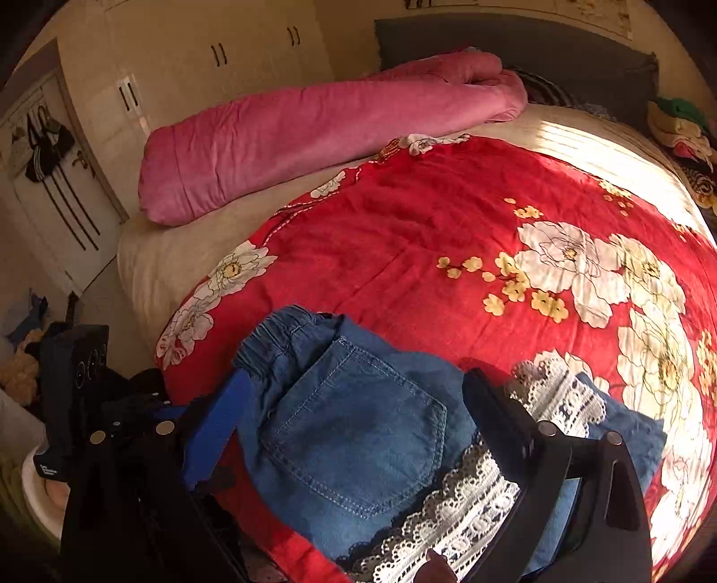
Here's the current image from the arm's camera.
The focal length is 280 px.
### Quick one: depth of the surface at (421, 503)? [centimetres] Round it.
Looks like 14 centimetres.

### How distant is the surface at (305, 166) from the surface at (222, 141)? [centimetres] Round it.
About 19 centimetres apart.

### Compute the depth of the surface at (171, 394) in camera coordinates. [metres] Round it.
Maybe 0.25 metres.

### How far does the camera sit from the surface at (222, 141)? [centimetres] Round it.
Around 46 centimetres.

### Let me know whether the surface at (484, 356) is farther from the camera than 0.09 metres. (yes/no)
Yes

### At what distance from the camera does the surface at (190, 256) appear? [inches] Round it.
The camera is 17 inches from the surface at (190, 256).

